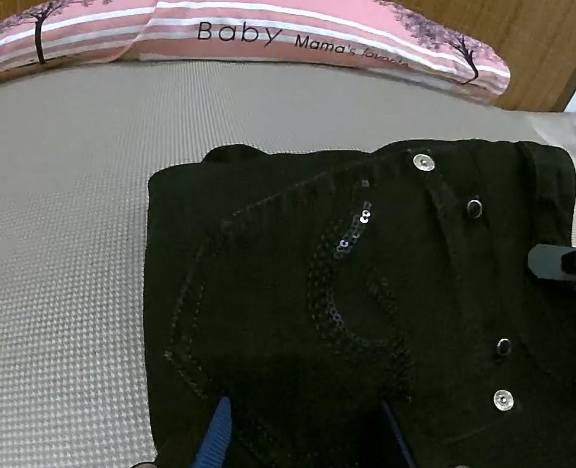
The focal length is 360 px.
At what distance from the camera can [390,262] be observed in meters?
0.146

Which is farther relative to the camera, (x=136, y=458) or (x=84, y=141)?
(x=84, y=141)

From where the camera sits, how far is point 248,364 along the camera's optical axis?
12.3 cm

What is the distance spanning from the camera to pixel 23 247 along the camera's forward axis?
0.560 ft

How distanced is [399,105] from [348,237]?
32.9cm

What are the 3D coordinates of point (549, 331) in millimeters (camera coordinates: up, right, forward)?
(-44, 138, 151)

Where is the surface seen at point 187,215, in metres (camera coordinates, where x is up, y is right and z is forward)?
(0.009, -0.046, 0.166)

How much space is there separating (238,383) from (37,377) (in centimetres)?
9.4

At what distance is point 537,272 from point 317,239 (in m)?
0.120

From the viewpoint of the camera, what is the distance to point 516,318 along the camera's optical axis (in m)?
0.153

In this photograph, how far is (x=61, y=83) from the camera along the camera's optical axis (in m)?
0.327

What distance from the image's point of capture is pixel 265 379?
0.398 ft

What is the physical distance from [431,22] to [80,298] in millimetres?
615

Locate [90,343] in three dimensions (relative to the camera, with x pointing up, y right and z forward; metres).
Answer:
(-0.045, -0.089, 0.141)

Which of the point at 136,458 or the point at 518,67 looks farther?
the point at 518,67

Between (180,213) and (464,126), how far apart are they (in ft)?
1.316

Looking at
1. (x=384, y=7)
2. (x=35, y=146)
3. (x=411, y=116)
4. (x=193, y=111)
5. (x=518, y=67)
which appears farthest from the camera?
(x=518, y=67)

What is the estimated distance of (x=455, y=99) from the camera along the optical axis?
0.504 m

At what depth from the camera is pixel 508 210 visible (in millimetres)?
171

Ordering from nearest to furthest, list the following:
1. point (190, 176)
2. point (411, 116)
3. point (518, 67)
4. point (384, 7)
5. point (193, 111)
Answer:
point (190, 176), point (193, 111), point (411, 116), point (384, 7), point (518, 67)

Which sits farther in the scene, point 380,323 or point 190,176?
point 190,176

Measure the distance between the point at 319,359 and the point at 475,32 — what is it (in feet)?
2.383

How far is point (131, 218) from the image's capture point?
0.652 ft
